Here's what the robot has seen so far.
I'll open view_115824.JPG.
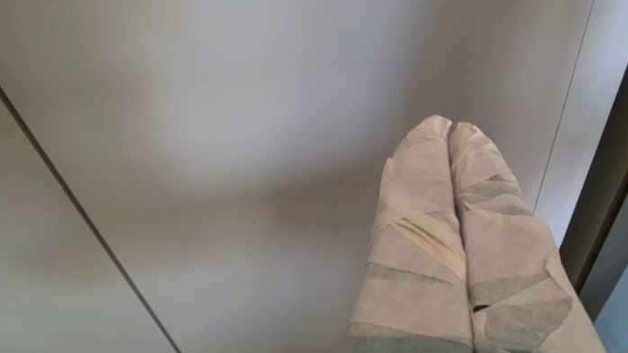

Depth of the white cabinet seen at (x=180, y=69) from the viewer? about 0.427 meters
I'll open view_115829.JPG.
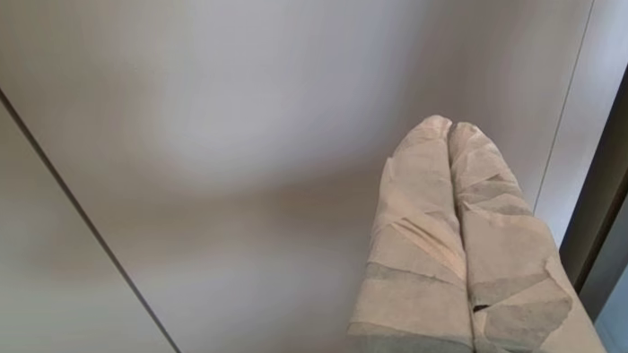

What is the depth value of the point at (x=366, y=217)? about 0.621 meters
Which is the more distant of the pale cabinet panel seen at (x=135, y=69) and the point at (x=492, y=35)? the point at (x=492, y=35)
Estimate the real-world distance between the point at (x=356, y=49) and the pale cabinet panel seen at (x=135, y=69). about 0.158 meters
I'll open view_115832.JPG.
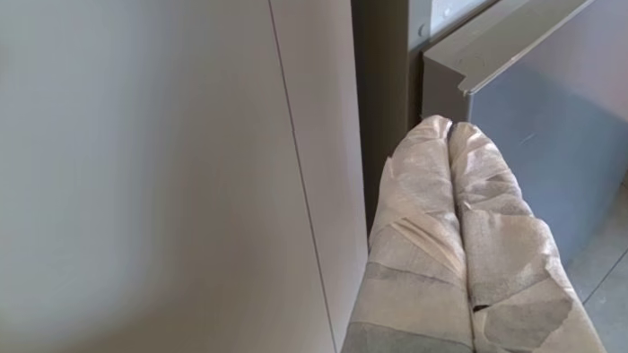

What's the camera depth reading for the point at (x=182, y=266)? about 0.448 meters
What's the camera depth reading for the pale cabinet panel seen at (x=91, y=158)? about 0.340 meters
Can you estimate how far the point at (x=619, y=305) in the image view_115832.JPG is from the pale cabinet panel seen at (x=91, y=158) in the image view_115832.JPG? about 1.118 meters
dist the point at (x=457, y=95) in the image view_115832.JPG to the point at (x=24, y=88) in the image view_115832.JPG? about 0.284 meters
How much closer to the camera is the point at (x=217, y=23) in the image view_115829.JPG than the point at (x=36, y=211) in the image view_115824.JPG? 0.080 meters
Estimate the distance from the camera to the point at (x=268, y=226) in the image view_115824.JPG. about 0.584 meters
